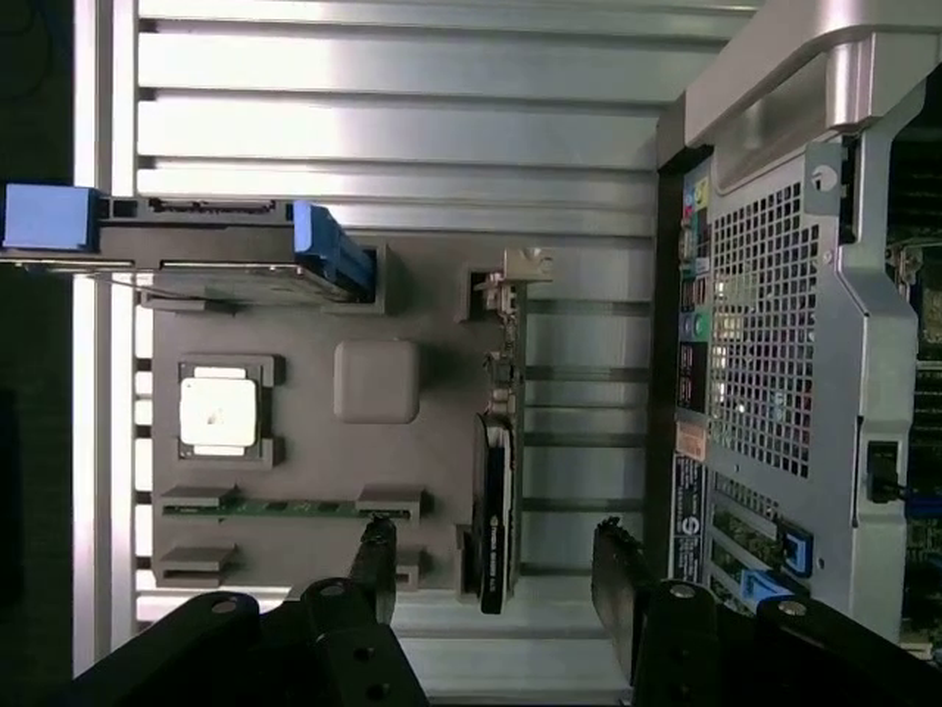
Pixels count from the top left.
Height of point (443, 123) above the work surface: 0.0 cm
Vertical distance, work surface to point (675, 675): 27.1 cm
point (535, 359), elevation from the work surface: 0.0 cm
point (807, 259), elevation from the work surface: 13.7 cm
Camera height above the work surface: 34.6 cm
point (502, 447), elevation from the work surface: 8.1 cm
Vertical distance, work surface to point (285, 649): 25.4 cm
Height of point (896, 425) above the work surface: 16.9 cm
